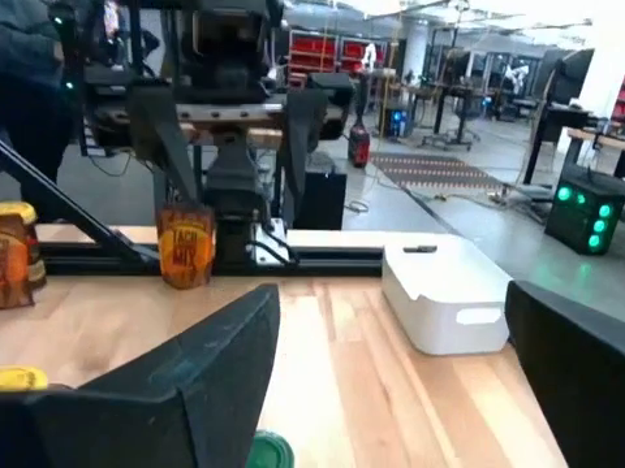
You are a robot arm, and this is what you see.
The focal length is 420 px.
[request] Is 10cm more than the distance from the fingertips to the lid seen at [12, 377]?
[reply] Nope.
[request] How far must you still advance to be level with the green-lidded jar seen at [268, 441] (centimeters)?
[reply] 9.1cm.
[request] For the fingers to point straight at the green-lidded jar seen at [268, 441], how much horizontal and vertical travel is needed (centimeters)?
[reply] 5.7cm to the left; 14.6cm down.
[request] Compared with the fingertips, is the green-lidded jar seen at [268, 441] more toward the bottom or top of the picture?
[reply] Bottom.
